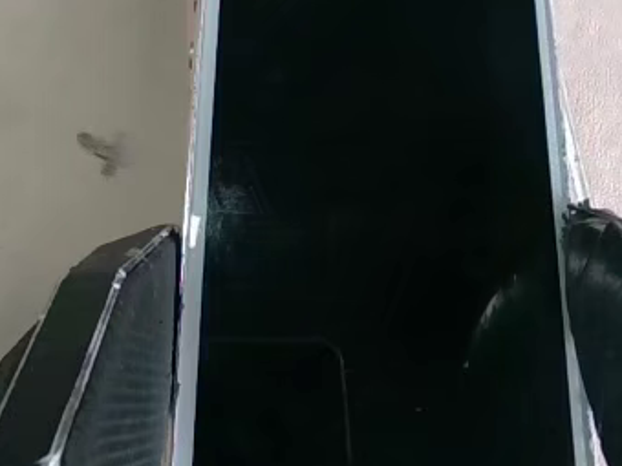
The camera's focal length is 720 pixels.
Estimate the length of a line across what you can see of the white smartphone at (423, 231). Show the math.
Actual size ≈ 5.2 cm
Edges: (185, 231), (558, 231)
Size in the image = 558 - 185 = 373 px
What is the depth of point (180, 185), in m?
0.113
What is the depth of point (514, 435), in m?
0.092
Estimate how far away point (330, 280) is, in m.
0.097
